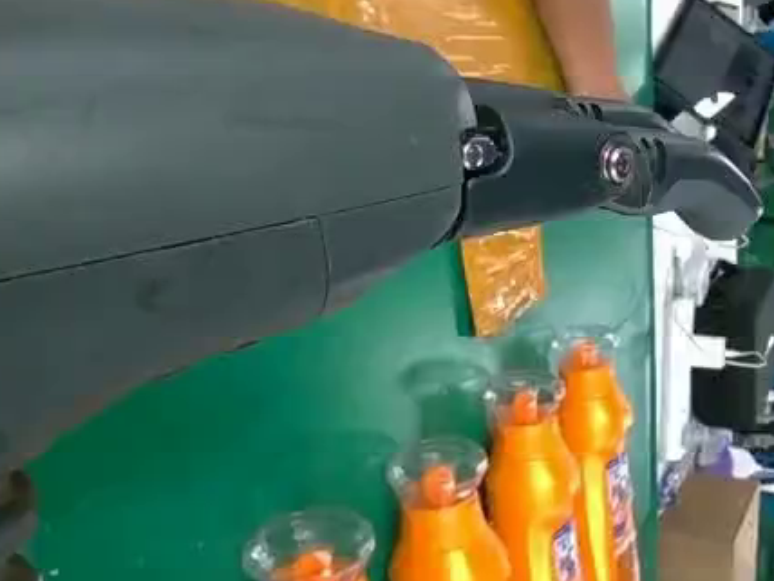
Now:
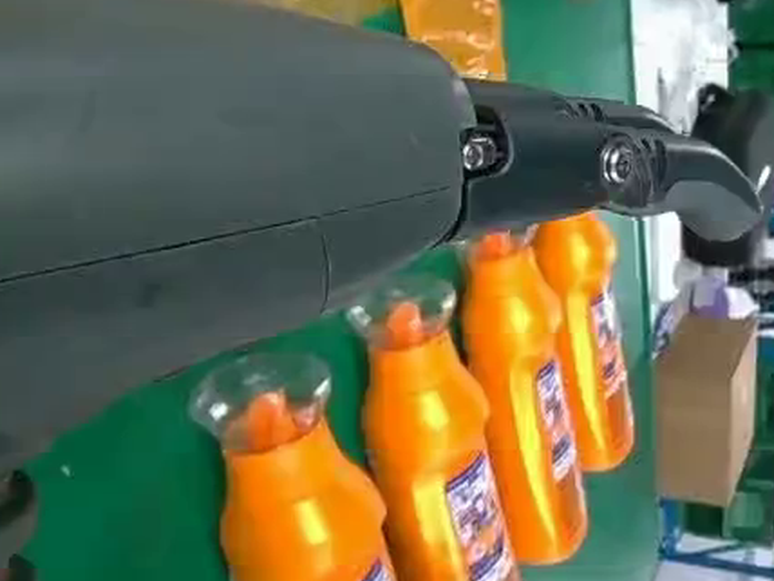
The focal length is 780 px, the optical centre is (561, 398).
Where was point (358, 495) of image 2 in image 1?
out of view
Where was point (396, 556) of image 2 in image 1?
out of view
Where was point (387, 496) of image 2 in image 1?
out of view
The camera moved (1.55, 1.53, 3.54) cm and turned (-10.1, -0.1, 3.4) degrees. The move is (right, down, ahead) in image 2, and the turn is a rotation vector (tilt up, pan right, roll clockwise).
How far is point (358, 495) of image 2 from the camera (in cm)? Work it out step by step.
Same point in image 1: out of view, so can't triangulate
Depth ≈ 37.7 cm
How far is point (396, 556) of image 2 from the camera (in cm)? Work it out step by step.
Same point in image 1: out of view, so can't triangulate
Depth ≈ 47.4 cm
